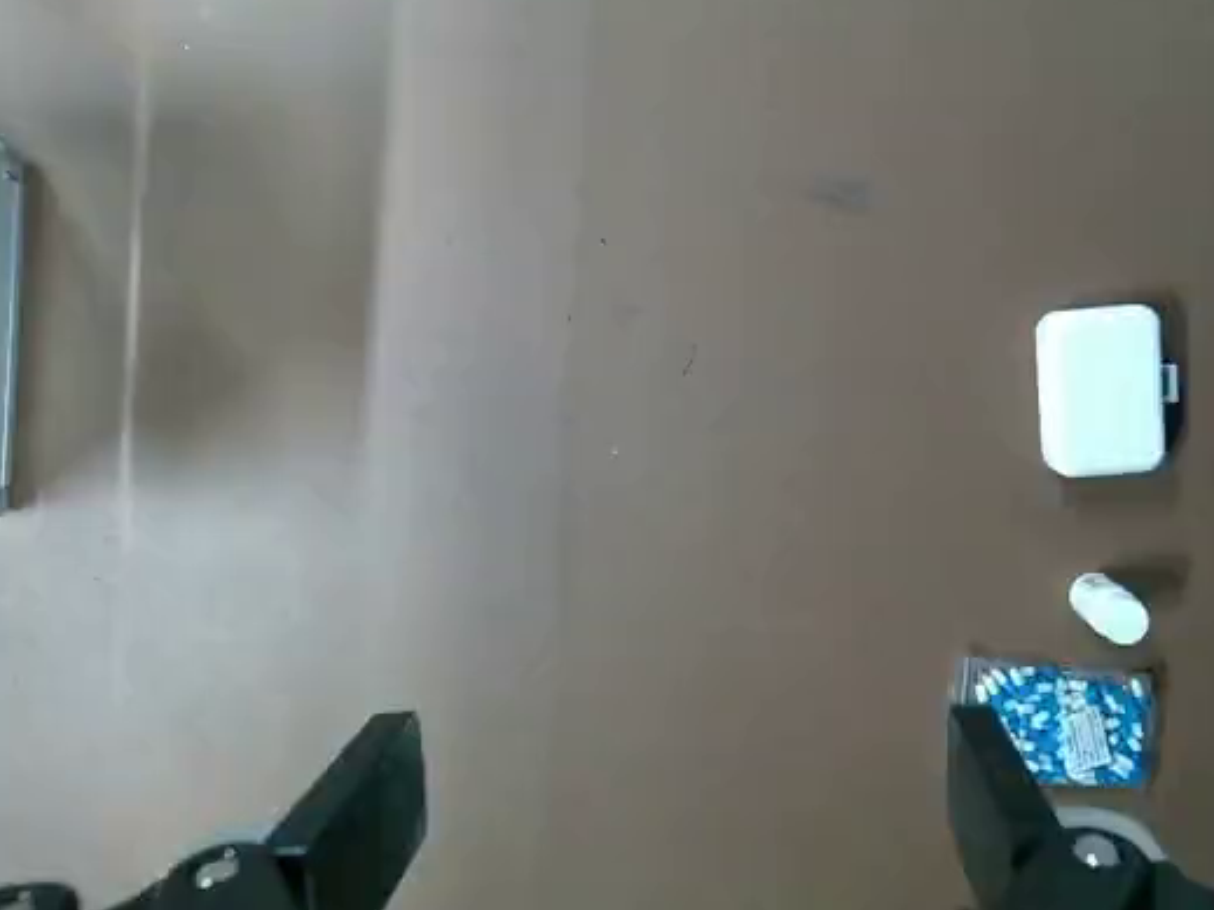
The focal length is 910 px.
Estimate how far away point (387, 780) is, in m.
0.126
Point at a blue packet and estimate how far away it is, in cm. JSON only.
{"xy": [1079, 724], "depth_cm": 62.4}
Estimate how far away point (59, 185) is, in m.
0.595
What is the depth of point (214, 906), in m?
0.091
